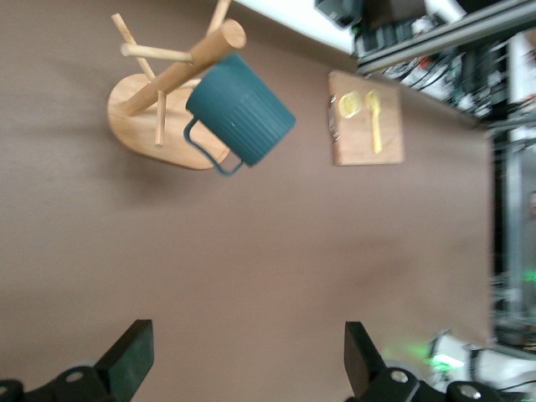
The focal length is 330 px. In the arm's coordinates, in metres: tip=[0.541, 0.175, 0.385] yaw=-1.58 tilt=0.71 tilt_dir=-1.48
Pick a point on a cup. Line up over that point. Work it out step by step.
Cup: at (243, 118)
Spot straight below the gripper: (86, 246)
Offset right in the image ≈ 0.098 m
Offset up in the image ≈ 0.146 m
Image right, in the arm's axes = (cos(yaw), sin(yaw)) = (cos(-1.58), sin(-1.58)) = (-0.009, -1.000)
Image up, in the arm's axes = (-sin(yaw), cos(yaw)) = (1.000, -0.009)
Move = offset right × image right + offset up × image up = 0.098 × (-0.009, -1.000) + 0.146 × (1.000, -0.009) = (0.145, -0.099) m
New position = tip + move = (0.541, 0.175) + (0.145, -0.099) = (0.686, 0.076) m
Distance to move = √(0.145² + (-0.099)²) = 0.176 m
Lined up before the move (within 0.02 m)? 0.176 ≥ 0.02, so no
